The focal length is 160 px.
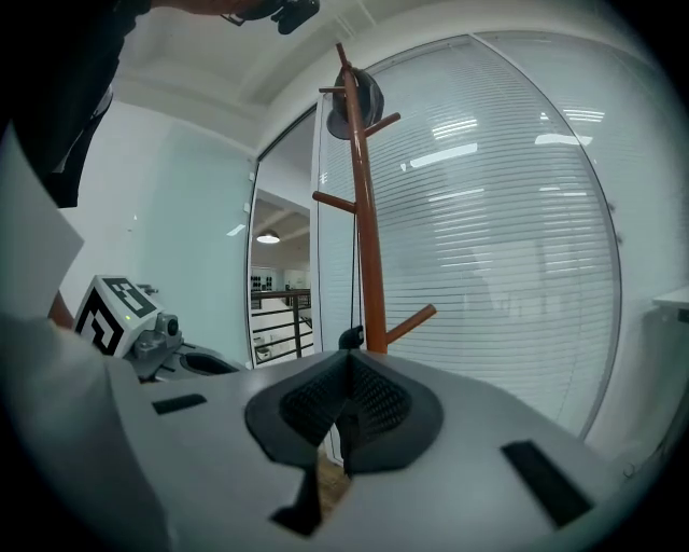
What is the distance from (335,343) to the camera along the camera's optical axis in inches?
24.40

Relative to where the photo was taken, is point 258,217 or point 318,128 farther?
point 258,217

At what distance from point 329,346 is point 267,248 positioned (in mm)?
3367

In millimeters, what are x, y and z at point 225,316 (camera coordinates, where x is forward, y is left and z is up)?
(1103, 963, -347)

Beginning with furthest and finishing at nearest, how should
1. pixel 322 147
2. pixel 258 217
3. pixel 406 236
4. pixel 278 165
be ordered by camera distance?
pixel 258 217 → pixel 278 165 → pixel 322 147 → pixel 406 236

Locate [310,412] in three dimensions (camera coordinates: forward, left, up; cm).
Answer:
(6.3, 1.7, -6.7)

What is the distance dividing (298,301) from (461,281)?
1.925m

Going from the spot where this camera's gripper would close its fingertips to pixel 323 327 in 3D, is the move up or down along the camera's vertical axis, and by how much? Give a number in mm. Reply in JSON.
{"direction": "down", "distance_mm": 174}

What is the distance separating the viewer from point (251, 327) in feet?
4.117

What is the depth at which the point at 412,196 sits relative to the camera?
47.2cm

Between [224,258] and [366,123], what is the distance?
4.452 feet

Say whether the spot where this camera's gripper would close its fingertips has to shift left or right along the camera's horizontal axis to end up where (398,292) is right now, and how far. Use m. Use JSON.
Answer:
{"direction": "right", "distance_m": 0.173}

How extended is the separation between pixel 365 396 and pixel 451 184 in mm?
555

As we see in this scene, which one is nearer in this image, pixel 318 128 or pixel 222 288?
pixel 318 128

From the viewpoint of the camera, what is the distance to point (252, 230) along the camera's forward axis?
52.97 inches

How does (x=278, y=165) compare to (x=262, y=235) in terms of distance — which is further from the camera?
(x=262, y=235)

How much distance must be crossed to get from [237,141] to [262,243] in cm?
240.2

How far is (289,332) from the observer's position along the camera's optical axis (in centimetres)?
199.9

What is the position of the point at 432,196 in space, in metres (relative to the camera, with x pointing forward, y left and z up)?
(0.437, -0.263, 0.233)

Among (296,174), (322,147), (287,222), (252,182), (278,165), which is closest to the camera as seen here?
(322,147)

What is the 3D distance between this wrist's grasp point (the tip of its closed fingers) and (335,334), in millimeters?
552

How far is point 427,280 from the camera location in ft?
1.458

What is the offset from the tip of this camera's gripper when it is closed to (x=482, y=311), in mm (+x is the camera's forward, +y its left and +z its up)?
(245, -370, -48)

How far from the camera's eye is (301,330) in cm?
220.3

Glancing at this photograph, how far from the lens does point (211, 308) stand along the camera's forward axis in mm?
1020

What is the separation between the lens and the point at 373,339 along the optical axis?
8.89 inches

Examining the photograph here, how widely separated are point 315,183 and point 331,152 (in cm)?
17.8
